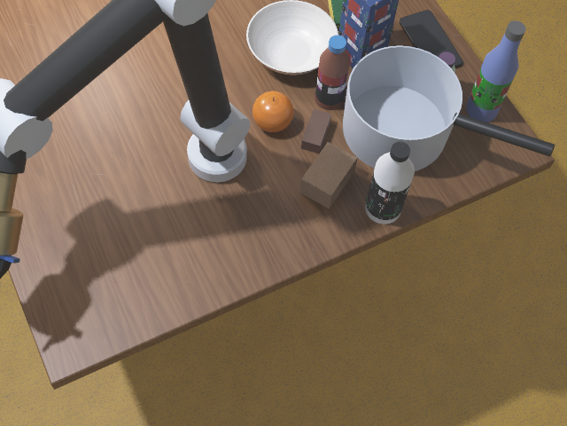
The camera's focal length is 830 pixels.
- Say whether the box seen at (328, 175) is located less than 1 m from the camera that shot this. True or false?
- false
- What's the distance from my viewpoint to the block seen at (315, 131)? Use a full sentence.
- Relative to the camera, the block seen at (315, 131) sits at a depth of 1.50 m.
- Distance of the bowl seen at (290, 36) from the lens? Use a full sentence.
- Relative to the camera, the bowl seen at (290, 36) sits at a depth of 1.63 m.
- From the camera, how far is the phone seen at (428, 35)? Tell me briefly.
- The depth of the phone seen at (428, 35) is 1.64 m.
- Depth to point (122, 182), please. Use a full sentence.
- From where the picture was taken, point (122, 182) is about 1.46 m away.
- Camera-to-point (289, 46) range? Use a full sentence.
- The estimated depth of point (289, 46) from the camera is 1.62 m.
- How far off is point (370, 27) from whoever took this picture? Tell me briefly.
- By my estimate, point (370, 27) is 1.49 m from the camera.
